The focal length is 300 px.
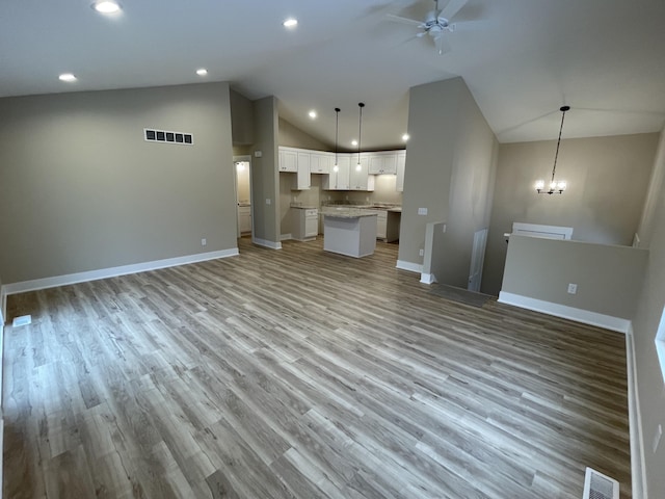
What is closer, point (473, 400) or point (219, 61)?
point (473, 400)

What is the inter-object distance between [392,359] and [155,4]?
369 cm

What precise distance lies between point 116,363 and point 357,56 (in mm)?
5095

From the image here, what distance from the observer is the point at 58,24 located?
233 centimetres

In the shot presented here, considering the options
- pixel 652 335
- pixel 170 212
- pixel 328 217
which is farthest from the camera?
pixel 328 217

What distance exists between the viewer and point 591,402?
7.47ft

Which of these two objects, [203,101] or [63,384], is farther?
[203,101]

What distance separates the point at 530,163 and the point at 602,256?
13.9 ft

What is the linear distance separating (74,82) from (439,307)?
559cm

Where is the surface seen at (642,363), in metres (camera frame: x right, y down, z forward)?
(2.33, 0.85, 2.23)

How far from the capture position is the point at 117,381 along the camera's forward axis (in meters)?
2.41

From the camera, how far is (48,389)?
7.55ft

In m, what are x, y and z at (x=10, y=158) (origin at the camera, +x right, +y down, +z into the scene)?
(-4.31, -1.22, 3.98)

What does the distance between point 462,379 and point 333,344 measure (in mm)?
1217

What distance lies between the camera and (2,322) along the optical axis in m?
3.17

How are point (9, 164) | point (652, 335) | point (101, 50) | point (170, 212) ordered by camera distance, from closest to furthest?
point (652, 335) < point (101, 50) < point (9, 164) < point (170, 212)

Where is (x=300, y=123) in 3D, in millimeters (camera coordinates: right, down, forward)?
(-857, -3416, 8031)

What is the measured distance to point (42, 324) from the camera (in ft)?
10.8

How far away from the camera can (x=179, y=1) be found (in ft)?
8.36

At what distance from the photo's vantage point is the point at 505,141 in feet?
23.2

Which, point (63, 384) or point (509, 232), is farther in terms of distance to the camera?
point (509, 232)

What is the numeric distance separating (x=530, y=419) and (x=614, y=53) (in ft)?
14.0

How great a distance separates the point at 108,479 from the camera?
161cm
